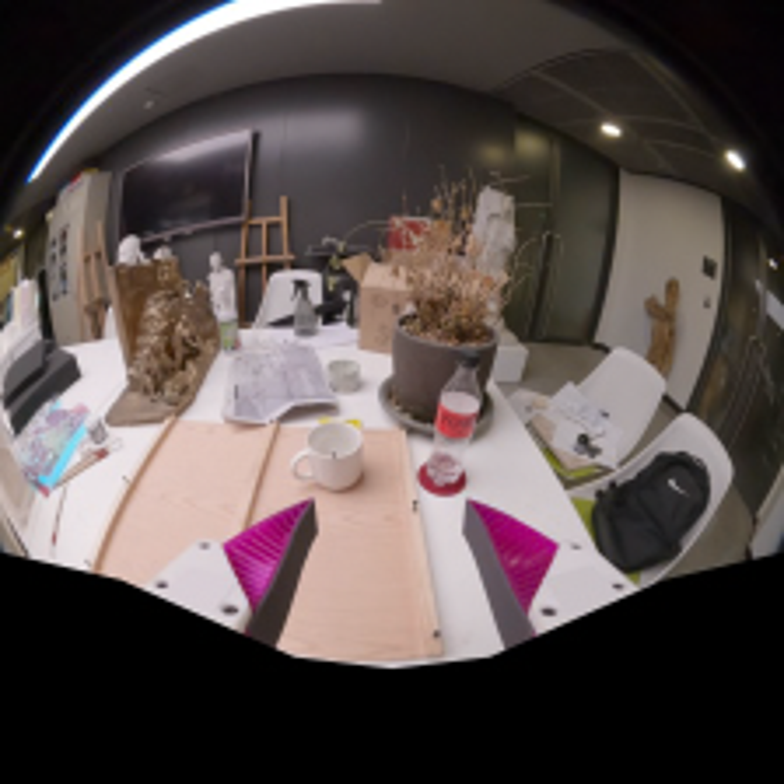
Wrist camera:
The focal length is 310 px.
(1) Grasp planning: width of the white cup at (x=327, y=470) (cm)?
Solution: ~10 cm
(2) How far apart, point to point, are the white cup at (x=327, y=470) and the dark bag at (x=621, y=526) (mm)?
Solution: ~854 mm
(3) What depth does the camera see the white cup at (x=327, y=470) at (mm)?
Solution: ~449 mm
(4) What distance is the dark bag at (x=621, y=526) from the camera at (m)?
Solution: ~0.64 m
